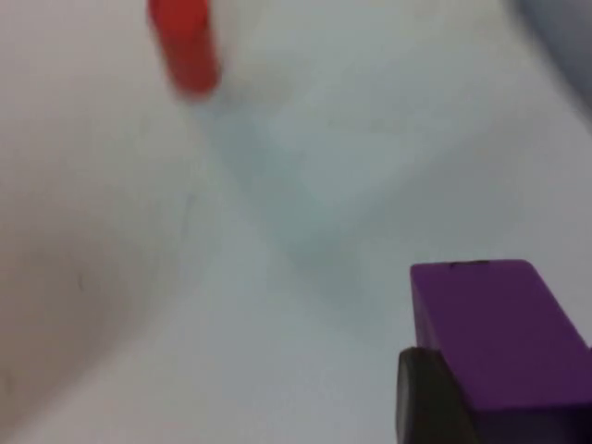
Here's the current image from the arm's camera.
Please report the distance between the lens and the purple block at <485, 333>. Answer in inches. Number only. 4.4
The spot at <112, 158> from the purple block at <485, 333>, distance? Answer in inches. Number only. 9.5
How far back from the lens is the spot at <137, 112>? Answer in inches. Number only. 12.1
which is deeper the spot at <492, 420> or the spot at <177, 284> spot at <177, 284>
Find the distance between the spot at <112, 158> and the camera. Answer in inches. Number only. 11.9
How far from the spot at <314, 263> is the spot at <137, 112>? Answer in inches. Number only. 5.0
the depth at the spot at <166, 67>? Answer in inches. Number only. 12.2
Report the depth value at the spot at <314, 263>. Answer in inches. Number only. 11.9
